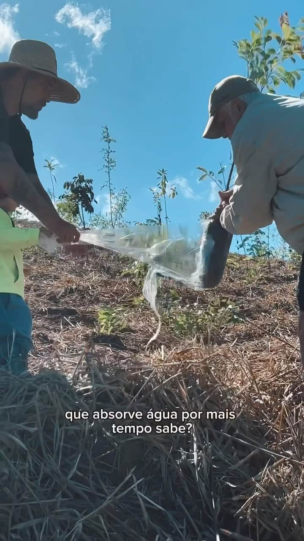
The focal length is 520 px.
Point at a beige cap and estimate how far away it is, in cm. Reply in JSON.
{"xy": [224, 98], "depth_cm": 206.8}
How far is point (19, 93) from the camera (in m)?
2.19
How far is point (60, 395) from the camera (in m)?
1.77
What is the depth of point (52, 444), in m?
1.69
